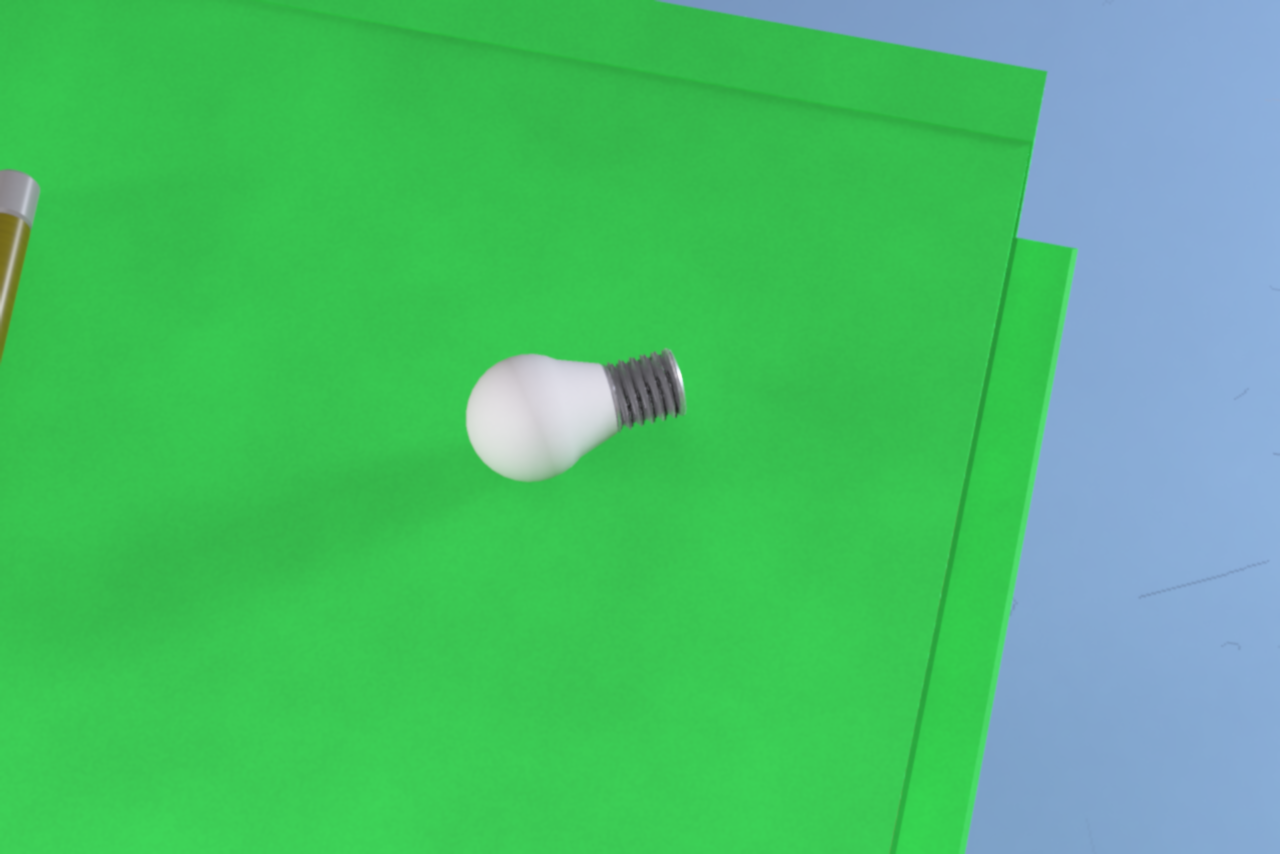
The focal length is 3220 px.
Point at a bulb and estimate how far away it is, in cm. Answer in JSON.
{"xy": [565, 409], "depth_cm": 52.3}
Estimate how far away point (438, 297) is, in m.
0.555
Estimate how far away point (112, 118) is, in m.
0.574
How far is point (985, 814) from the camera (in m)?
0.958
